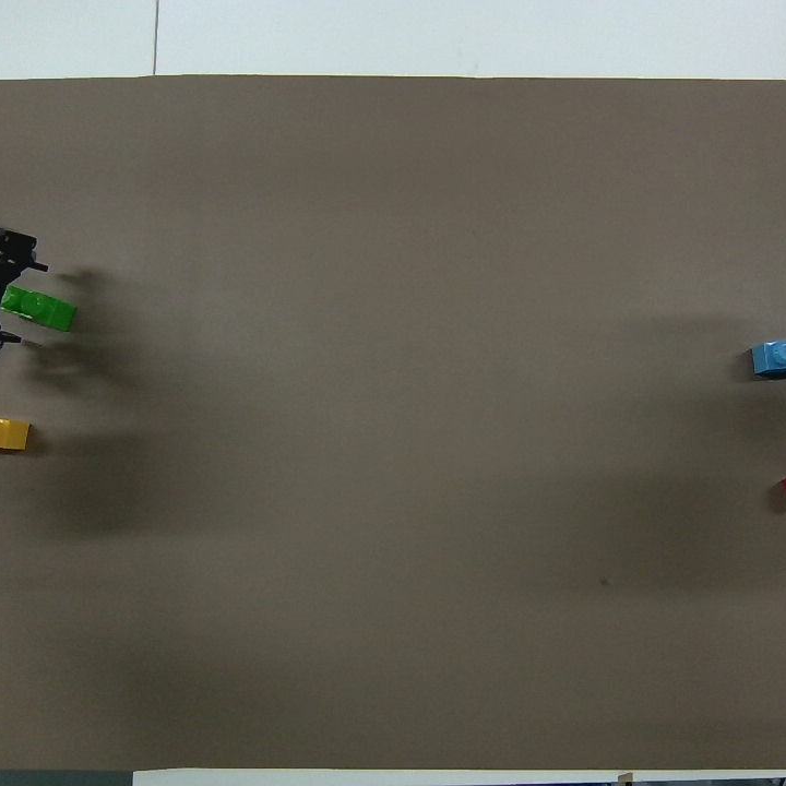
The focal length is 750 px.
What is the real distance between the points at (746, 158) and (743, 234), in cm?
9.1
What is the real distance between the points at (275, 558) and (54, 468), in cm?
27.2
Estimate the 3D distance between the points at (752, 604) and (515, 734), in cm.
29.9
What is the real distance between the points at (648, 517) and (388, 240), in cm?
43.9
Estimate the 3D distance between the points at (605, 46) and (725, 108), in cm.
16.3
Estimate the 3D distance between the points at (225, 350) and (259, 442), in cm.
11.6
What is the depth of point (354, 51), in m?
0.908
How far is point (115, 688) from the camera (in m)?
0.813
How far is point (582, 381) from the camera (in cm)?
86.2
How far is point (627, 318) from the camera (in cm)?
87.2
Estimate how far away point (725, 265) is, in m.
0.876
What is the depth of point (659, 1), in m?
0.915
